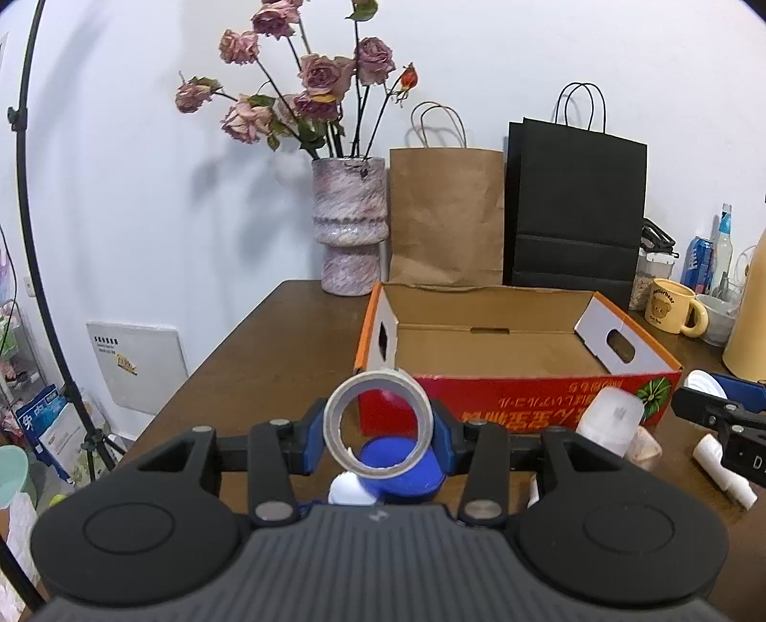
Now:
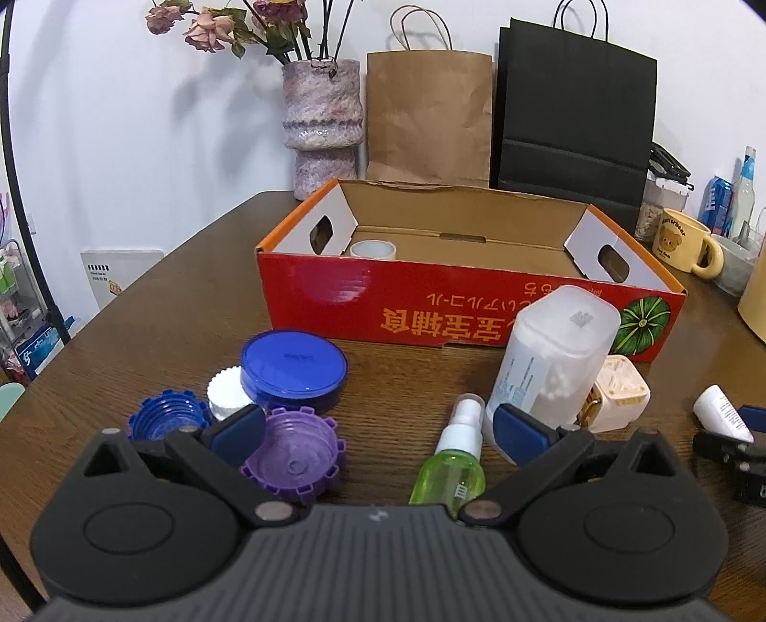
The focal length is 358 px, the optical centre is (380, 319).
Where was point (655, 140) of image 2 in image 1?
[645, 216]
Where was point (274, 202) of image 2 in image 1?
[301, 292]
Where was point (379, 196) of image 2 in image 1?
[418, 297]
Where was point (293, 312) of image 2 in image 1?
[384, 418]
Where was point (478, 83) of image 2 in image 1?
[492, 179]
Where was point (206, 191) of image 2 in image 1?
[226, 274]
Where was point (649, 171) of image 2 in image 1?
[640, 248]
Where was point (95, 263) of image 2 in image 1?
[102, 335]
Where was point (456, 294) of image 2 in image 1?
[518, 397]
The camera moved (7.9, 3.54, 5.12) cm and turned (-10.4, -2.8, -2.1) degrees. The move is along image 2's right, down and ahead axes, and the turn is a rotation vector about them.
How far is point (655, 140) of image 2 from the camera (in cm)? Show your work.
Same point in image 1: (645, 216)
Lens distortion: too large to triangulate
Estimated depth ≈ 46.6 cm
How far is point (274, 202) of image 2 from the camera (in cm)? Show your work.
Same point in image 1: (301, 292)
Lens distortion: too large to triangulate
Estimated depth ≈ 57.6 cm
